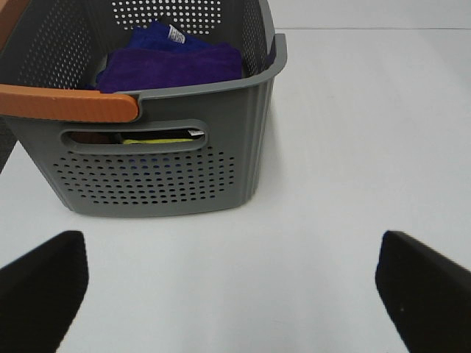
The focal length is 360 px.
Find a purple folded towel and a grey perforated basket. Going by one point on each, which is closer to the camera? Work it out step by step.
Purple folded towel: pixel (173, 65), depth ≈ 46.3 cm
Grey perforated basket: pixel (163, 157), depth ≈ 32.4 cm
Depths: 32.4 < 46.3
Closer: grey perforated basket
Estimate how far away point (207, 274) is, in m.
0.368
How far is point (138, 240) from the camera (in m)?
0.392
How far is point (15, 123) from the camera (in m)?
0.292
